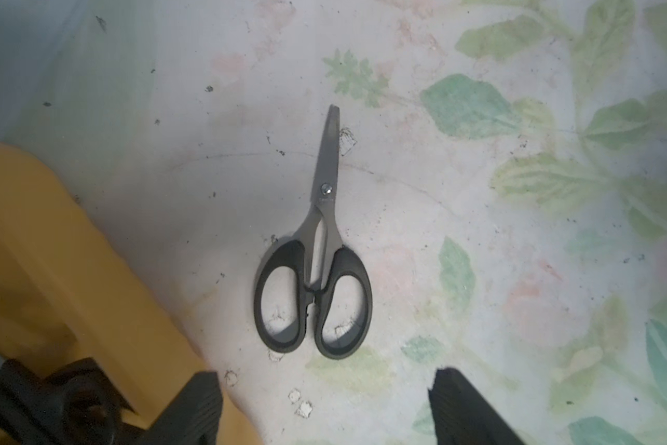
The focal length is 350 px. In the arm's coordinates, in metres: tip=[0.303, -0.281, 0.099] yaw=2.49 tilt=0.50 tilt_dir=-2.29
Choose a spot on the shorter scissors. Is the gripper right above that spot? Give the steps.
Shorter scissors: pixel (341, 264)
Where the gripper would land: (319, 289)
Gap right in the picture ≈ 0.012 m
Gap up in the picture ≈ 0.013 m
Picture right, in the arm's axes = (cos(yaw), sin(yaw)) = (cos(2.49), sin(2.49)) = (-0.795, 0.606)
Picture up, in the arm's axes = (-sin(yaw), cos(yaw)) = (-0.606, -0.795)
Move = gap right × picture right + gap up × picture up = 0.012 × (-0.795, 0.606) + 0.013 × (-0.606, -0.795) = (-0.017, -0.003) m
New position = tip + move = (0.303, -0.281) + (-0.017, -0.003) = (0.286, -0.284) m
Length of the move = √((-0.017)² + (-0.003)²) = 0.017 m
Lined up (within 0.02 m)? 0.017 < 0.02, so yes
